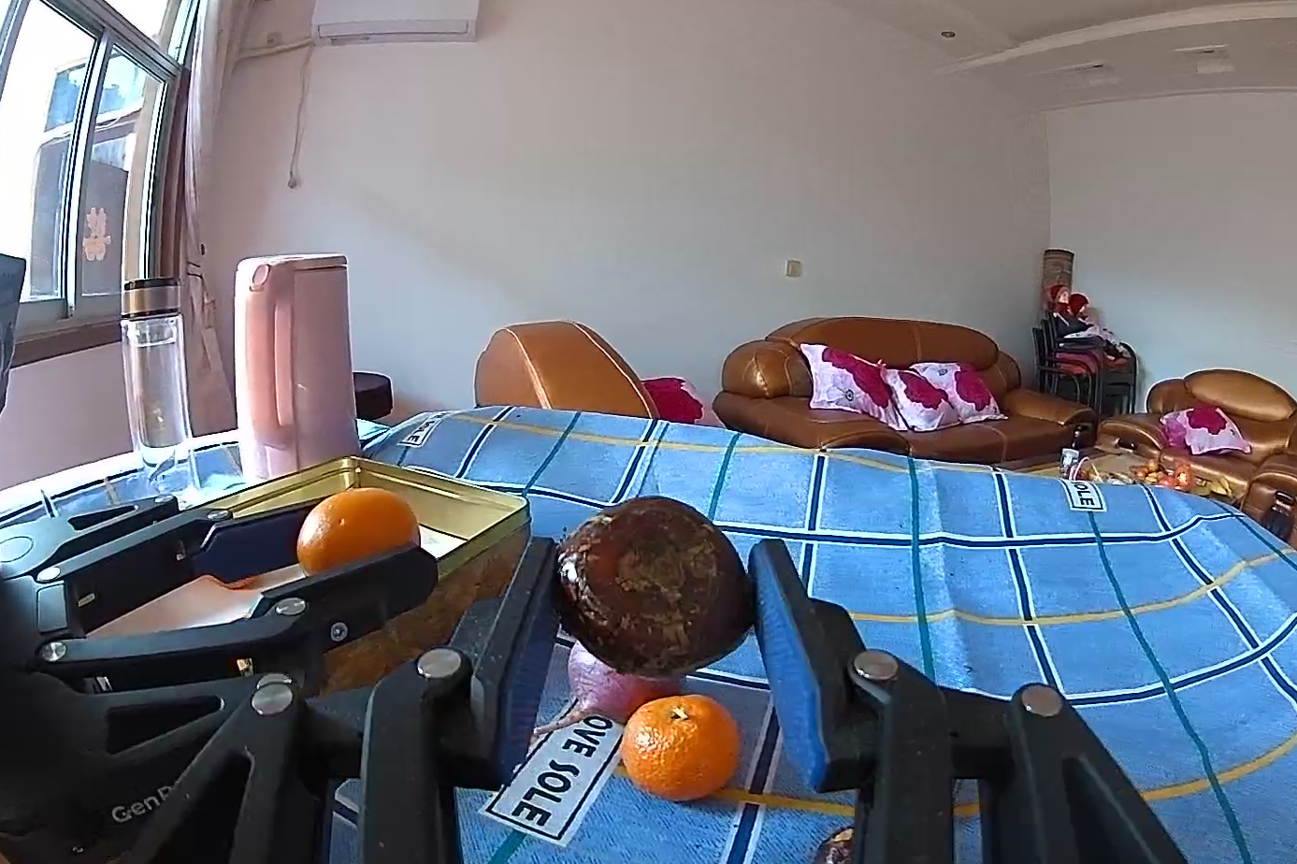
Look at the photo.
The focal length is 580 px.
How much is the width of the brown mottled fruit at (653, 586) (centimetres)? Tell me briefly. Around 3.7 cm across.
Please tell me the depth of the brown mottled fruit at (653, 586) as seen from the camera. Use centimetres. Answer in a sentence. That's 10.5 cm.
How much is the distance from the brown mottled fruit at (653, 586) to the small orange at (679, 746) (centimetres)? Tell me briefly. Somewhere around 11.7 cm.
